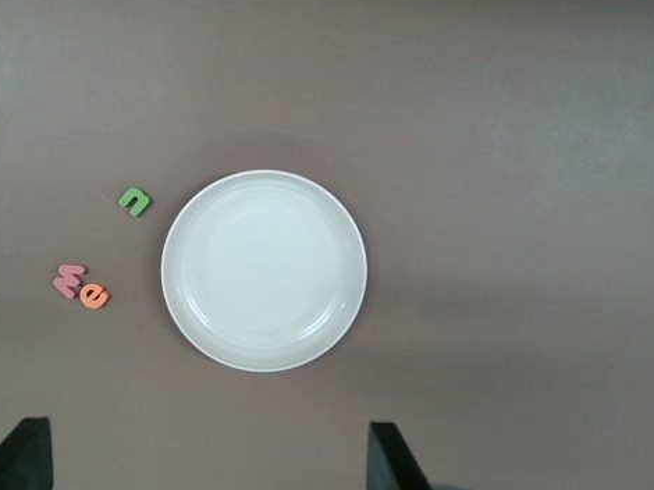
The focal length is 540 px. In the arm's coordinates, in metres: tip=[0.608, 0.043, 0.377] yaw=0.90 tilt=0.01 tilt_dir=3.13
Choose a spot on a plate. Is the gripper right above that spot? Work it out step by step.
Plate: pixel (263, 266)
Where the gripper would land: (237, 256)
Error right in the picture ≈ 0.026 m
Error up in the picture ≈ -0.010 m
Picture right, in the arm's axes = (cos(yaw), sin(yaw)) = (cos(0.90), sin(0.90)) = (0.622, 0.783)
Picture up, in the arm's axes = (-sin(yaw), cos(yaw)) = (-0.783, 0.622)
Move = error right × picture right + error up × picture up = 0.026 × (0.622, 0.783) + (-0.010) × (-0.783, 0.622) = (0.024, 0.014) m
Target = tip + move = (0.608, 0.043) + (0.024, 0.014) = (0.632, 0.057) m
Length of the move = √(0.024² + 0.014²) = 0.028 m
Lined up (within 0.02 m)? 0.028 ≥ 0.02, so no
